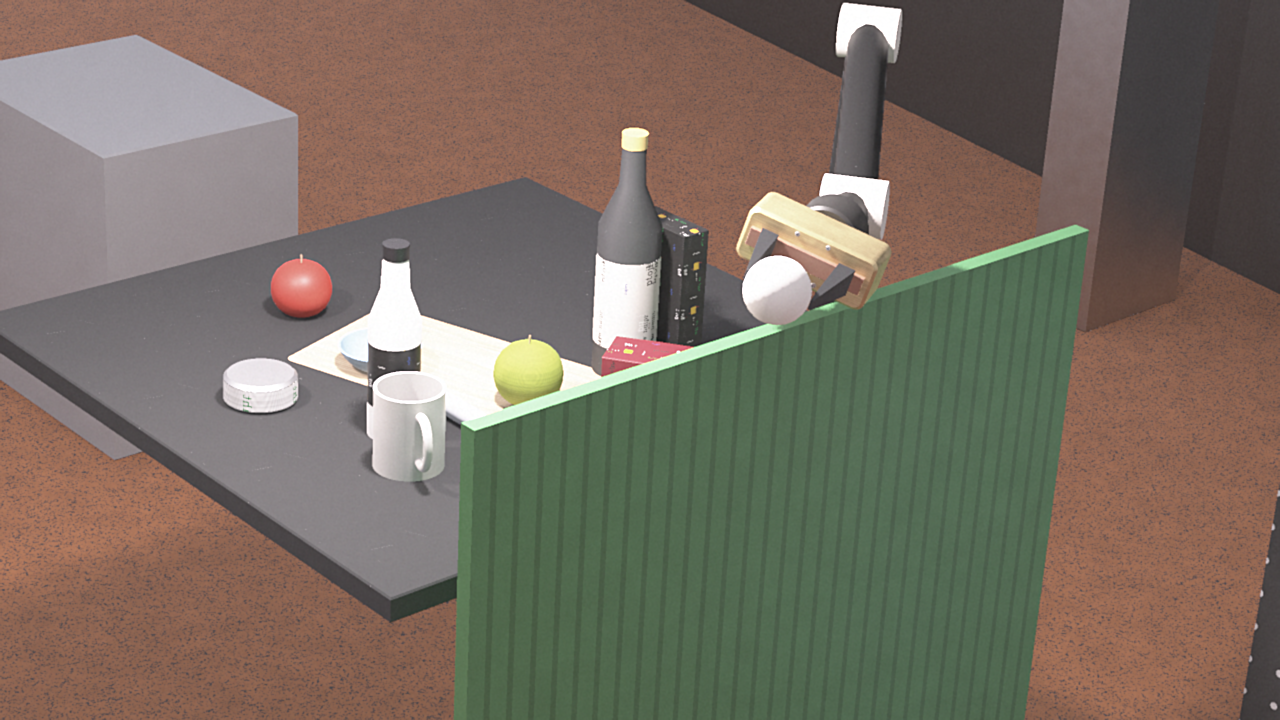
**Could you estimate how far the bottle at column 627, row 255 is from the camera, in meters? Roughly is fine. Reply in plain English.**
Its depth is about 3.1m.

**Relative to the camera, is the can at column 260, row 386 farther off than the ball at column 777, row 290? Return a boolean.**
True

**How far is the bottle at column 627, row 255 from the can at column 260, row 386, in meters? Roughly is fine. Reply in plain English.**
It comes to 0.5m.

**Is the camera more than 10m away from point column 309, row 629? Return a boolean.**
False

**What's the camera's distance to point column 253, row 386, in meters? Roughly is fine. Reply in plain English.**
Maybe 3.0m.

